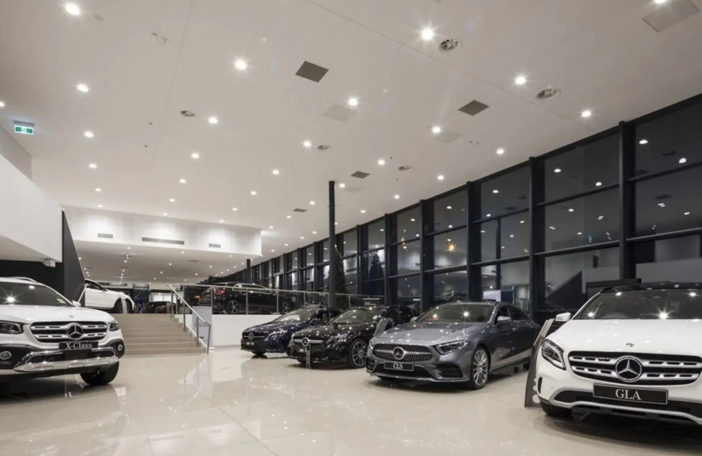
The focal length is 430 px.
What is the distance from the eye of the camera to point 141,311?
2256 centimetres

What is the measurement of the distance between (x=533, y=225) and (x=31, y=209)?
1096cm

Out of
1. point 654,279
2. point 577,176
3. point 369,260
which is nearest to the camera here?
point 654,279

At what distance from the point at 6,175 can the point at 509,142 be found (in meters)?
9.64

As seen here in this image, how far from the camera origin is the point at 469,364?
16.6 ft

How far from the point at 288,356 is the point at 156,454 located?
5.16 m

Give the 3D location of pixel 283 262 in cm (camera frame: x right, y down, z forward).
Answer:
(-401, 210, 2624)

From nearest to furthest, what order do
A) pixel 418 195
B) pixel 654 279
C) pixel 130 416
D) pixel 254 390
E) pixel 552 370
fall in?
pixel 552 370 < pixel 130 416 < pixel 254 390 < pixel 654 279 < pixel 418 195

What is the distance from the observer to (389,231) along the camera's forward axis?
16.3m

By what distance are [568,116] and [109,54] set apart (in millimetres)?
7911

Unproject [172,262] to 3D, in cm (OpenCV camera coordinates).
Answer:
(-941, 187, 2341)

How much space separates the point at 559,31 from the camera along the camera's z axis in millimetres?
5699

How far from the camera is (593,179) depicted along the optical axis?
30.4ft

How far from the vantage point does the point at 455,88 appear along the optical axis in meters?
7.25

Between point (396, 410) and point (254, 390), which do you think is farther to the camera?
point (254, 390)

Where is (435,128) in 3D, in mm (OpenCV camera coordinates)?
(1768, -2050, 8871)

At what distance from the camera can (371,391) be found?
209 inches

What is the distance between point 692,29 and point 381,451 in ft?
21.6

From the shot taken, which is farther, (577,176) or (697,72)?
(577,176)

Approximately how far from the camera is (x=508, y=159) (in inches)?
418

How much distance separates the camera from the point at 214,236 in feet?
63.4

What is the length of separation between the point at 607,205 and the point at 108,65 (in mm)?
9621

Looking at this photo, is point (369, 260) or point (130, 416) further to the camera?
point (369, 260)
